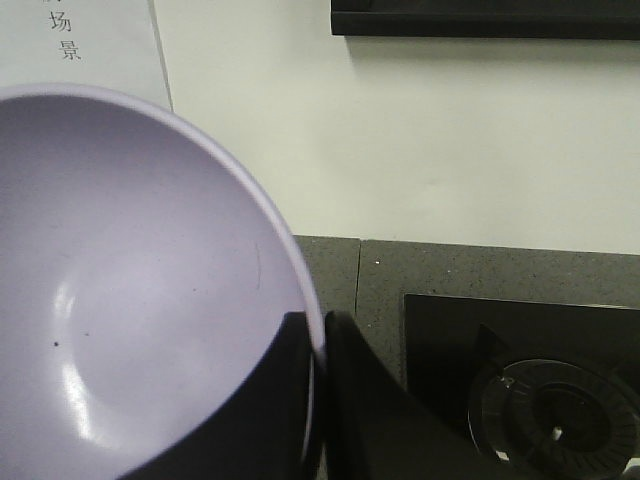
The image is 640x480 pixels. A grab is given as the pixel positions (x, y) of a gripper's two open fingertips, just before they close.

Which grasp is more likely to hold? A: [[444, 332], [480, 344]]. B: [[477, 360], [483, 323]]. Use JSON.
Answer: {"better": "B", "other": "finger_hits_object"}

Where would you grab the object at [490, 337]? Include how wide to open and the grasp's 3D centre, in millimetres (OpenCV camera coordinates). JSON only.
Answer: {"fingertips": [[470, 337], [508, 349]], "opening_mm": 40, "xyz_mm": [182, 132, 551]}

